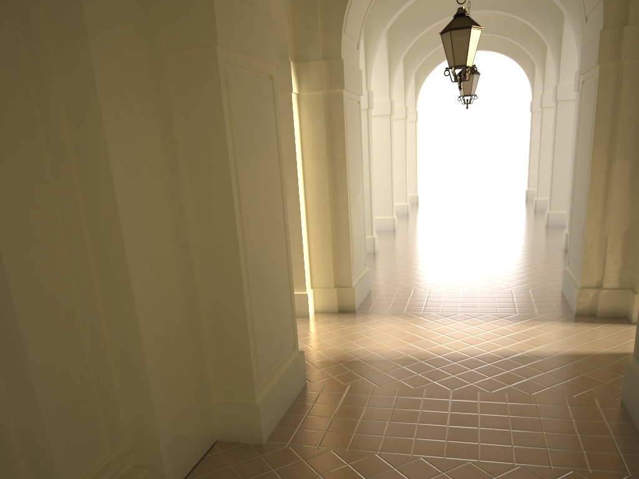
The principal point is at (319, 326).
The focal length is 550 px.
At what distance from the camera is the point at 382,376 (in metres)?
6.79

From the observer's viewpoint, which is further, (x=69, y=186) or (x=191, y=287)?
(x=191, y=287)

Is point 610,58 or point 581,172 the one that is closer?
point 610,58

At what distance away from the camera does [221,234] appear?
15.9 feet

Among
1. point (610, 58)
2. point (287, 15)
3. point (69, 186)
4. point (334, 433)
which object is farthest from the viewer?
point (287, 15)

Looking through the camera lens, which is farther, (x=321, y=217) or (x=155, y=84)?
(x=321, y=217)

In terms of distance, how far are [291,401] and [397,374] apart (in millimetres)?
1440

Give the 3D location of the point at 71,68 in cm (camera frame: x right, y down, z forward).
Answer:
(-167, -173, 367)

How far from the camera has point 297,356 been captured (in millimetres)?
6465

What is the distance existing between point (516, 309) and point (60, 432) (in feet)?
24.0

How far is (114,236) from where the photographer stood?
399 centimetres

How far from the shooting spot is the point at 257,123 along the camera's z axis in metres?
5.19

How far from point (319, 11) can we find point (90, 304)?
6318 mm

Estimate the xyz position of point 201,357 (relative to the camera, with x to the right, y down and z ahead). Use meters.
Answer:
(-1.11, 0.29, 5.17)

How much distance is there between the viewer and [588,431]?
5227mm

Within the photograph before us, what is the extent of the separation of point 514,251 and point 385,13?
6358 mm

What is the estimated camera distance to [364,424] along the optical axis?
223 inches

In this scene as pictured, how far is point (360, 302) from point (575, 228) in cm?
376

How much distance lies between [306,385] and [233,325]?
6.08ft

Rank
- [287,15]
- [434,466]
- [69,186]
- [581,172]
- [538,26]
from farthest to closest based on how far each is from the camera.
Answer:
[538,26] → [581,172] → [287,15] → [434,466] → [69,186]

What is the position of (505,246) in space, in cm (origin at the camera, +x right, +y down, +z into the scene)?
(483, -210, 1421)

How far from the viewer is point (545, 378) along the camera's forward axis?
6427mm

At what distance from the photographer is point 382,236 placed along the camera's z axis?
55.5 feet
